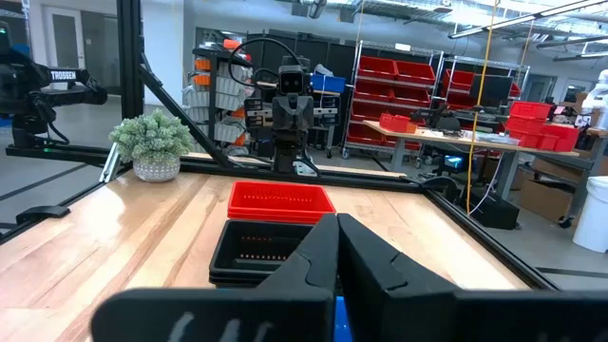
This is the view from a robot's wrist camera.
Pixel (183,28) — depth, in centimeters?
Roughly 453.5 centimeters.

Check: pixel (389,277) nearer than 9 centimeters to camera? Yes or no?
yes

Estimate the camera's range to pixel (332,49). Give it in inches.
I'd estimate 174.3 inches.

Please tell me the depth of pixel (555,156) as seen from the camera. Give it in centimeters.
Close to 273.6 centimeters.

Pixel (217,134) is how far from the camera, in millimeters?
That's 2778 millimeters.

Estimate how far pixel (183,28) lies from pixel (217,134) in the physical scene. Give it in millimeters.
roughly 2709 millimeters

